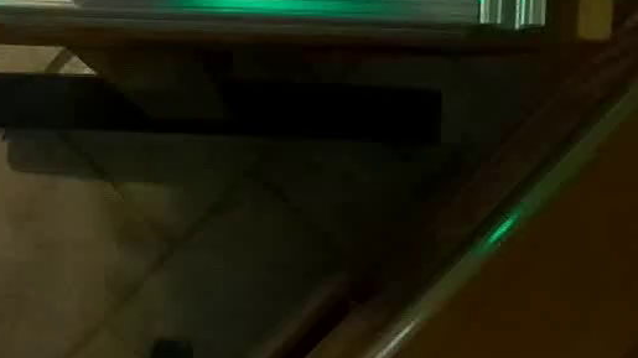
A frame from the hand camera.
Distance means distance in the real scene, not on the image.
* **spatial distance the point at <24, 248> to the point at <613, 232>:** 1.14 m
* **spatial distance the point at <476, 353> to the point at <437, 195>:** 0.97 m
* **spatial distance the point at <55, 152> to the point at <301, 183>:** 0.39 m
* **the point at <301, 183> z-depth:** 1.40 m
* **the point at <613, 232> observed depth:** 0.44 m
